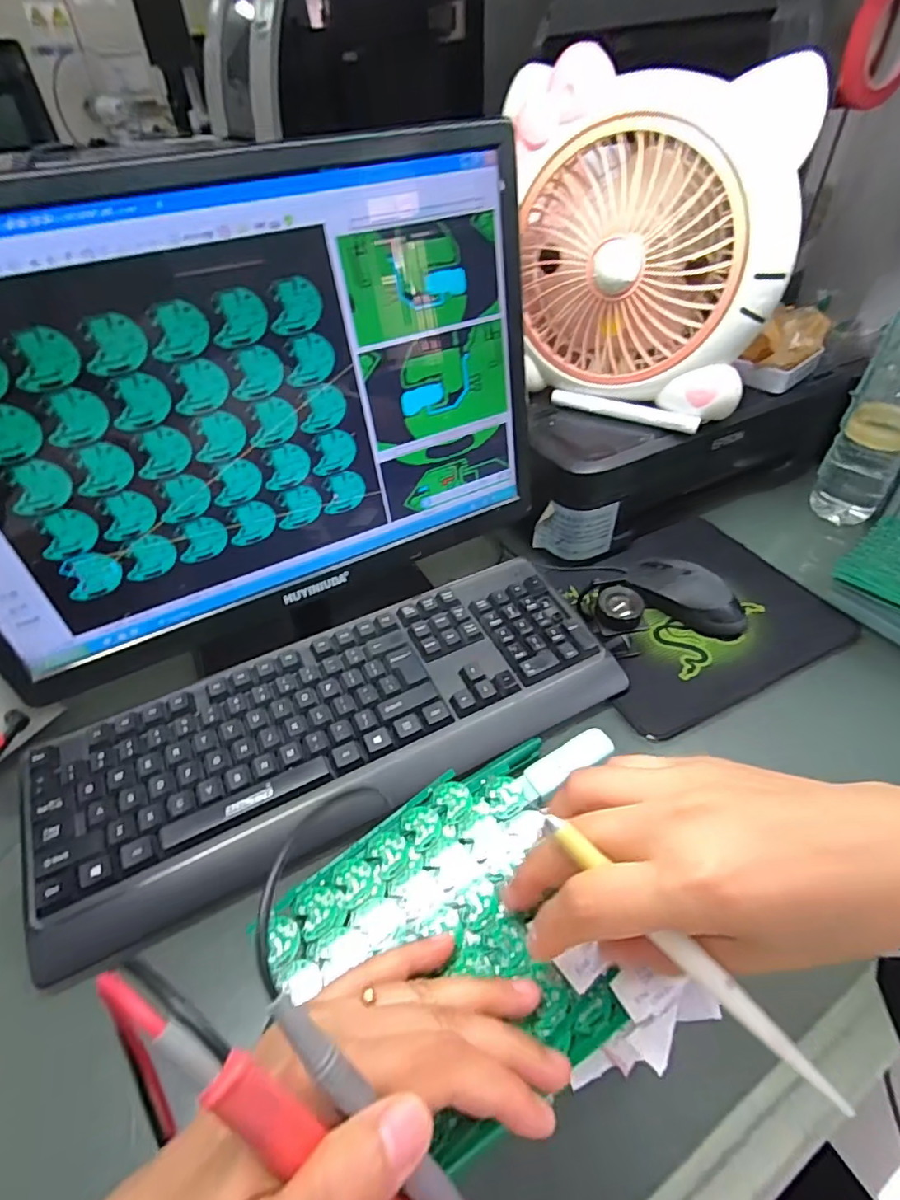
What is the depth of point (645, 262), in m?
0.447
